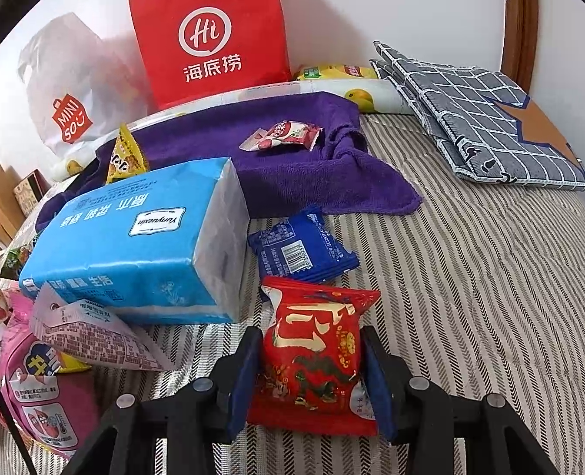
[request] the depth at the red snack packet at (x=314, y=350)? Give it in centimetres. Digits only.
[reply] 9.4
[request] Is the spot at pixel (x=282, y=275) at a shallower depth than the blue tissue pack at (x=141, y=237)? Write 1 for yes and 0 for no.
[reply] 0
[request] Which one is closer to the lens, the spot at pixel (x=209, y=143) or the spot at pixel (x=238, y=279), in this image?
[reply] spot at pixel (x=238, y=279)
[request] what depth is the spot at pixel (x=439, y=360) at
Give it in centimetres. Digits only.
[reply] 10.3
[request] What's the camera's distance to the spot at pixel (x=286, y=246)? Give it in centimetres. Digits only.
[reply] 15.0
[request] Could you estimate how far the spot at pixel (x=488, y=323) is from the camera? Give it in centimetres. Digits only.
[reply] 11.2
